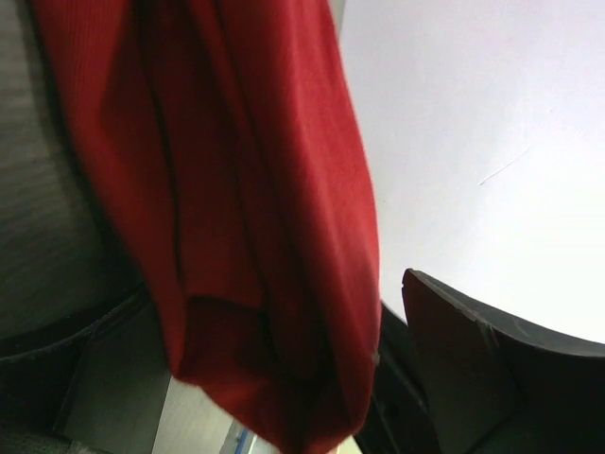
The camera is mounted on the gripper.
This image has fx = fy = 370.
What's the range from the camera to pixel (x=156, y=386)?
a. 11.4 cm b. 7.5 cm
a
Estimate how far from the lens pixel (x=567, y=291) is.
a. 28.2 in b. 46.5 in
a
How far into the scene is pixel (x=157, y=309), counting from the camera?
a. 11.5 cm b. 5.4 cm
a
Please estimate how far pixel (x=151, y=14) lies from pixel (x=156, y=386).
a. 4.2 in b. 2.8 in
a
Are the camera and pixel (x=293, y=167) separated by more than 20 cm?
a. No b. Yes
a
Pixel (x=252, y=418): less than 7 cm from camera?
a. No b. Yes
a
